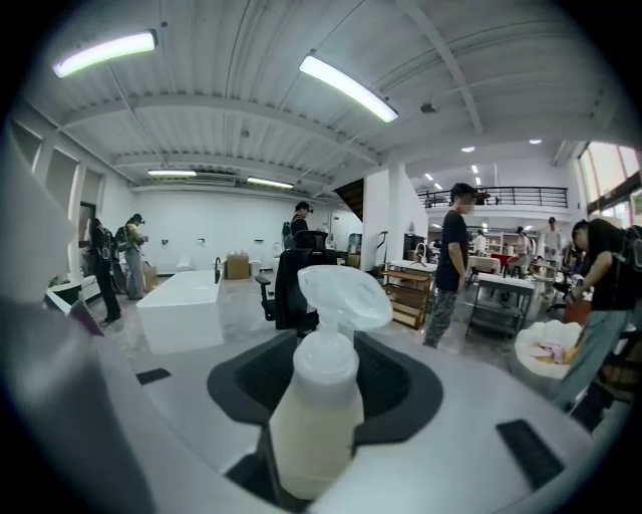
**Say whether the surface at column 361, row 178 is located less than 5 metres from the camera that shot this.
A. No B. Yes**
B.

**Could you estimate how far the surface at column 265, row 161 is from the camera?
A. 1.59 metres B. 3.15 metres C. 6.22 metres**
B.

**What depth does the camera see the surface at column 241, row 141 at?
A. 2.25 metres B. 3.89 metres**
A.

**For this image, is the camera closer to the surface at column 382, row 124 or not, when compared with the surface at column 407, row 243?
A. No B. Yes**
B.

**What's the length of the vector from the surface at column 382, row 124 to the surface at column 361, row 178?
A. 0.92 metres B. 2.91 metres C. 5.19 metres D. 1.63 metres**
D.

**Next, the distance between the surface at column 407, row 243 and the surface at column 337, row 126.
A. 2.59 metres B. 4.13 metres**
A.

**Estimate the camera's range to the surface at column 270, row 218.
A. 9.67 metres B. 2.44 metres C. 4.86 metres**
C.

